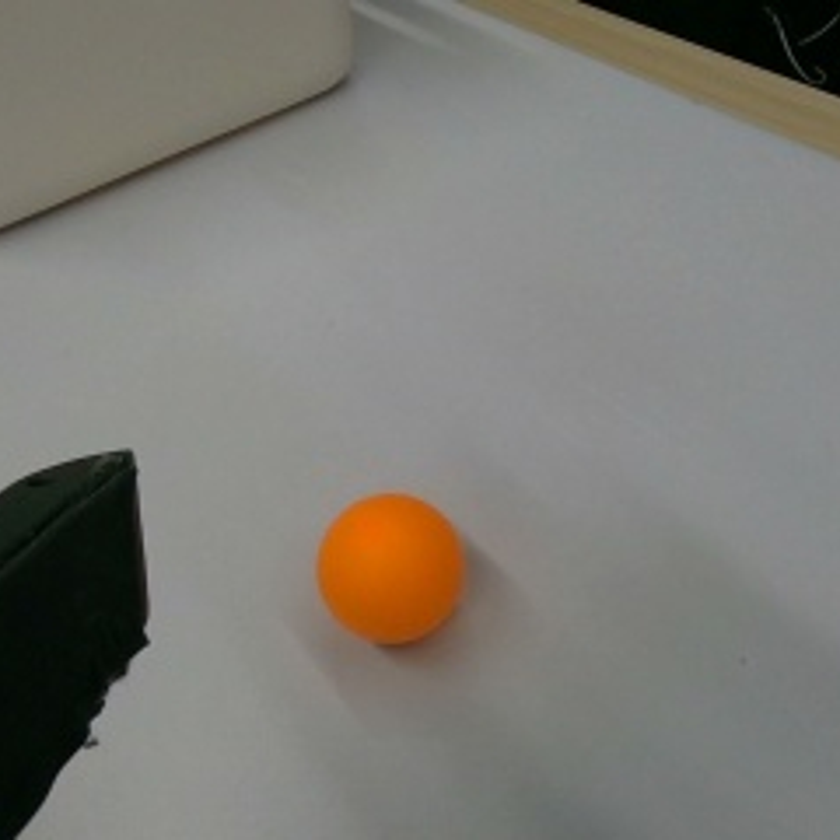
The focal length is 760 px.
The ball at 390,572 is roughly 3.9 centimeters across.
